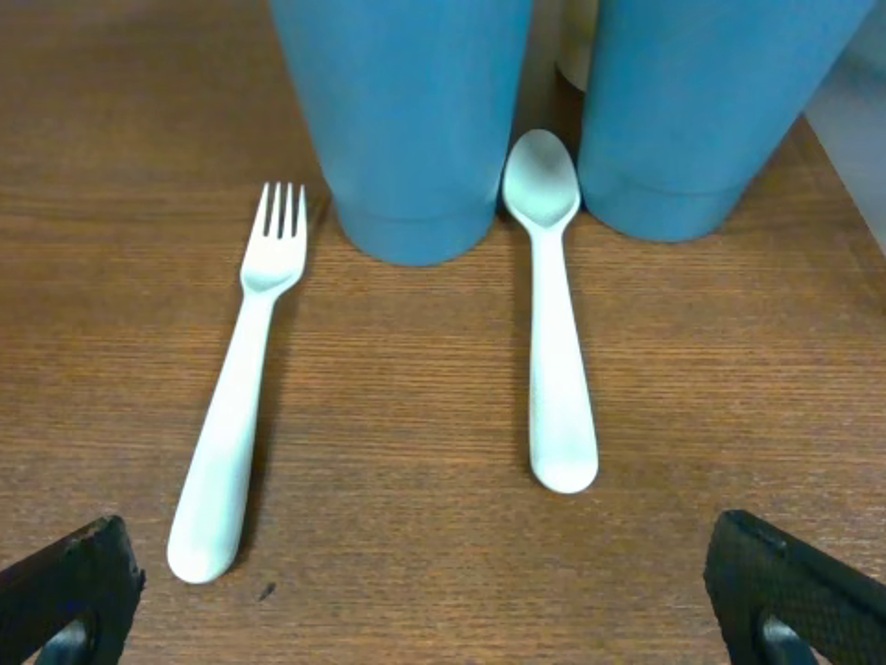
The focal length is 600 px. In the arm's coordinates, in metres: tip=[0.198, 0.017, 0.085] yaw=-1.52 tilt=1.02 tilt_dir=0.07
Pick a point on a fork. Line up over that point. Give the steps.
Fork: pixel (211, 508)
Spot straight below the gripper: (437, 623)
Offset right in the picture ≈ -0.071 m
Offset up in the picture ≈ 0.032 m
Picture right, in the arm's axes = (cos(yaw), sin(yaw)) = (cos(-1.52), sin(-1.52)) = (0.051, -0.999)
Picture up, in the arm's axes = (-sin(yaw), cos(yaw)) = (0.999, 0.051)
Move = offset right × picture right + offset up × picture up = -0.071 × (0.051, -0.999) + 0.032 × (0.999, 0.051) = (0.028, 0.073) m
Target = tip + move = (0.198, 0.017) + (0.028, 0.073) = (0.226, 0.090) m
Distance to move = √(0.028² + 0.073²) = 0.078 m
Lined up before moving (within 0.02 m)? 0.078 ≥ 0.02, so no
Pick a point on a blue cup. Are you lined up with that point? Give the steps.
Blue cup: pixel (403, 65)
Spot straight below the gripper: (437, 623)
Offset right in the picture ≈ -0.006 m
Offset up in the picture ≈ 0.131 m
Picture right, in the arm's axes = (cos(yaw), sin(yaw)) = (cos(-1.52), sin(-1.52)) = (0.051, -0.999)
Picture up, in the arm's axes = (-sin(yaw), cos(yaw)) = (0.999, 0.051)
Move = offset right × picture right + offset up × picture up = -0.006 × (0.051, -0.999) + 0.131 × (0.999, 0.051) = (0.131, 0.013) m
Target = tip + move = (0.198, 0.017) + (0.131, 0.013) = (0.329, 0.030) m
Distance to move = √(0.131² + 0.013²) = 0.132 m
Lined up (within 0.02 m)? 0.132 ≥ 0.02, so no
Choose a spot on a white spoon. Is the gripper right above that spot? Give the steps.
White spoon: pixel (543, 196)
Spot straight below the gripper: (437, 623)
Offset right in the picture ≈ 0.046 m
Offset up in the picture ≈ 0.165 m
Picture right, in the arm's axes = (cos(yaw), sin(yaw)) = (cos(-1.52), sin(-1.52)) = (0.051, -0.999)
Picture up, in the arm's axes = (-sin(yaw), cos(yaw)) = (0.999, 0.051)
Move = offset right × picture right + offset up × picture up = 0.046 × (0.051, -0.999) + 0.165 × (0.999, 0.051) = (0.167, -0.038) m
Target = tip + move = (0.198, 0.017) + (0.167, -0.038) = (0.365, -0.021) m
Distance to move = √(0.167² + (-0.038)²) = 0.171 m
Lined up (within 0.02 m)? 0.171 ≥ 0.02, so no
